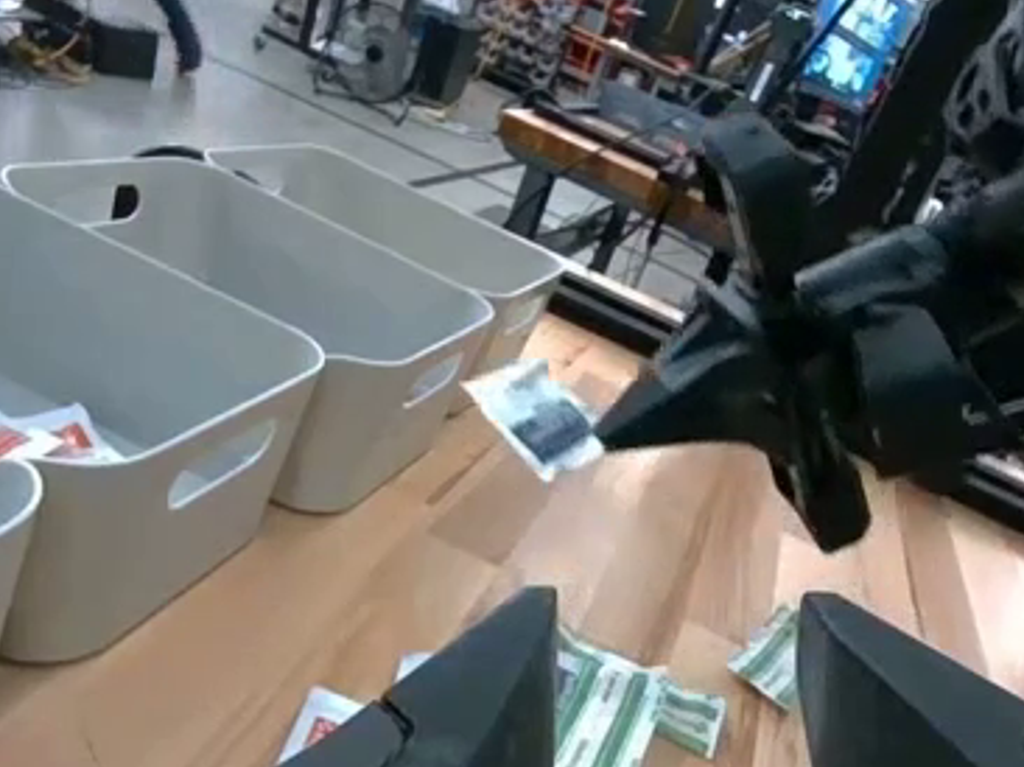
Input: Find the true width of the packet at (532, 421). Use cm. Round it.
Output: 5cm
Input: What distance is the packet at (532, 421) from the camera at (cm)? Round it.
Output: 37cm
